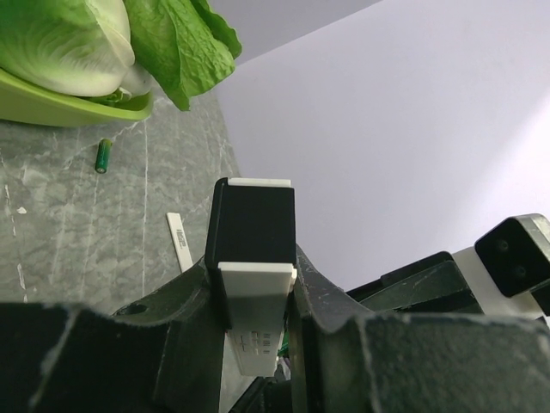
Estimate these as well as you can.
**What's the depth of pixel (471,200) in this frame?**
736 mm

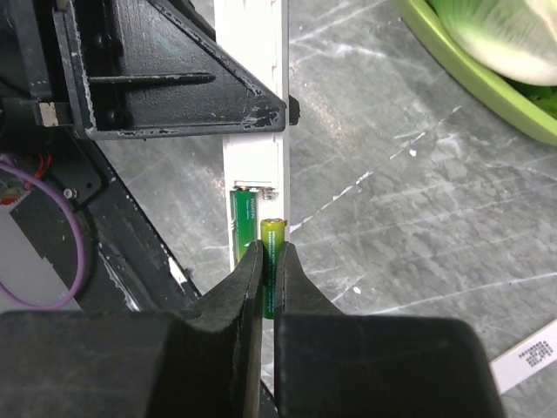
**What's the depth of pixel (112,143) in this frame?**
367 mm

